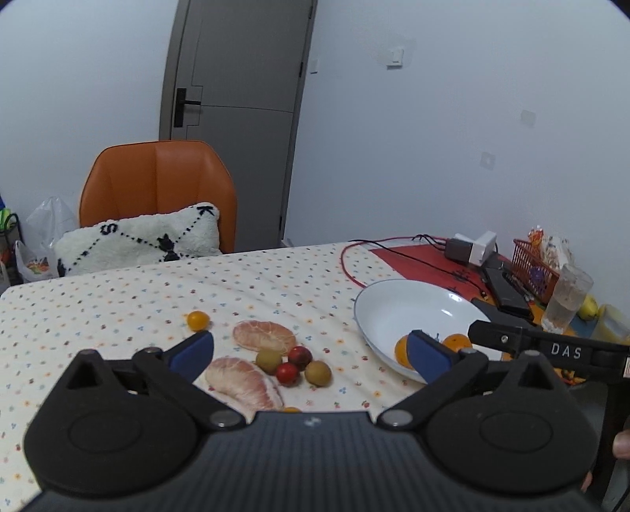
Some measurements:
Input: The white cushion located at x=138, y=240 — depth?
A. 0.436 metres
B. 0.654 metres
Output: B. 0.654 metres
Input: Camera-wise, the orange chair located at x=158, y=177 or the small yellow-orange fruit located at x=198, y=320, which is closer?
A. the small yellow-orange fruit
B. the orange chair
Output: A. the small yellow-orange fruit
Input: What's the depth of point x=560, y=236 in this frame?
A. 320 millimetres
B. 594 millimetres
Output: B. 594 millimetres
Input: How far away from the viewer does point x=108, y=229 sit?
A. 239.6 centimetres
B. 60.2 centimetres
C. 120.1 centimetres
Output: B. 60.2 centimetres
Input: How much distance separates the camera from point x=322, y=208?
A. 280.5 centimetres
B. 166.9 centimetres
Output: B. 166.9 centimetres
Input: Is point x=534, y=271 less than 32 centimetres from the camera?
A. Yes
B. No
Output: B. No
